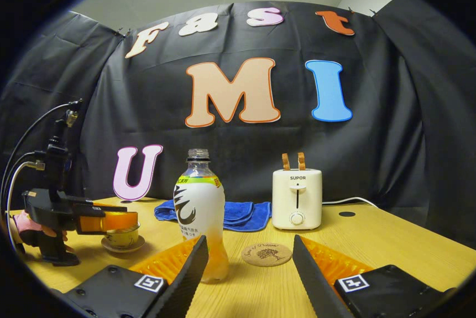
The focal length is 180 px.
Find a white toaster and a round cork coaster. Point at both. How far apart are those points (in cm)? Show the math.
White toaster: pixel (296, 201), depth ~ 38.1 cm
Round cork coaster: pixel (266, 254), depth ~ 28.5 cm
Difference across the image ~ 11.7 cm
Depth difference = 38.1 - 28.5 = 9.6 cm
Distance = sqrt(difference across the image**2 + depth difference**2) = sqrt(11.7**2 + 9.6**2) = 15.1 cm
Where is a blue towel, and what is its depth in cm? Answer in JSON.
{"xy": [246, 216], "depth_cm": 49.5}
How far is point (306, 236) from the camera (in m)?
0.354
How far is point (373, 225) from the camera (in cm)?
35.2
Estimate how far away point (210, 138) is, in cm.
65.3
